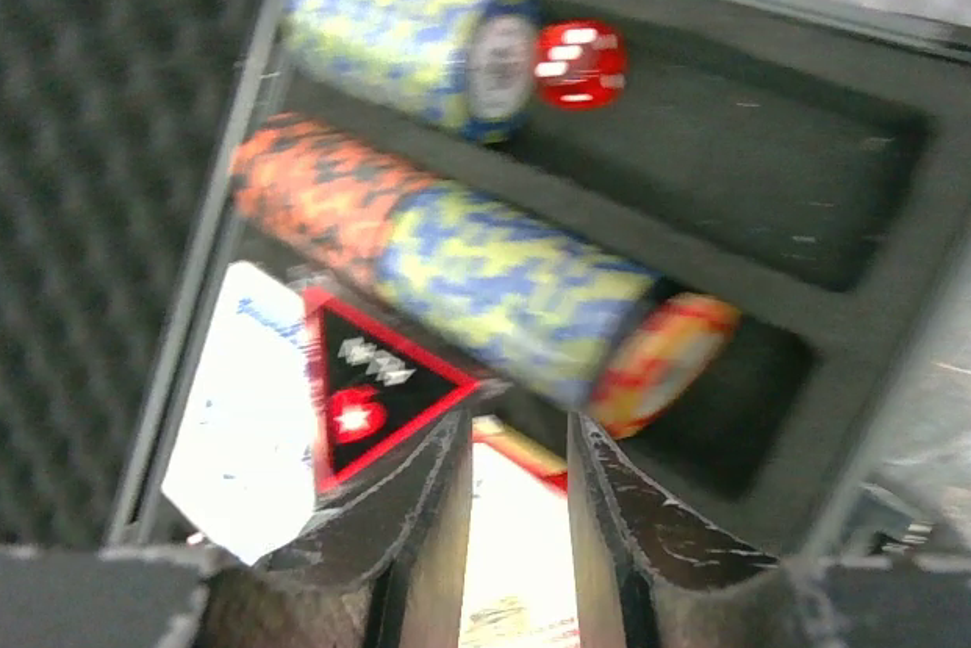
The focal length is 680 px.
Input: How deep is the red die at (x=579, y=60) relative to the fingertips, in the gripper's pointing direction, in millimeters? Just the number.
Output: 89
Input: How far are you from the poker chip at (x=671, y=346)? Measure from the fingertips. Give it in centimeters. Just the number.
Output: 3.8
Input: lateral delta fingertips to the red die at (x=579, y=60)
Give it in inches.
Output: right by 0.6
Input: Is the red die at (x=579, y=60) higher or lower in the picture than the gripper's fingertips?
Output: higher
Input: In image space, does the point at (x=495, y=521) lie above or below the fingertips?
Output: below
